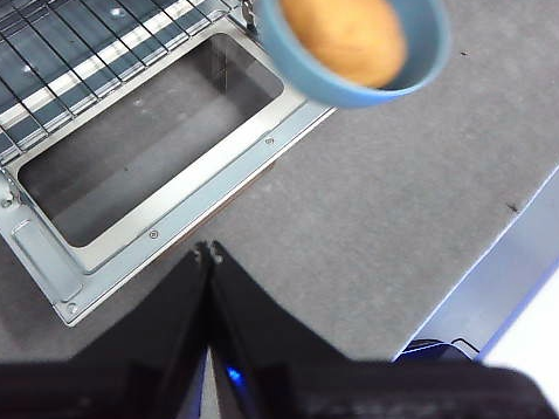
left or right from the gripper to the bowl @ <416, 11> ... right
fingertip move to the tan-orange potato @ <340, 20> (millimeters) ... 78 right, 34 up, 218 forward
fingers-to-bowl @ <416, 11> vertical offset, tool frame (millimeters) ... 35 up
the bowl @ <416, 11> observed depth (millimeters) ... 356
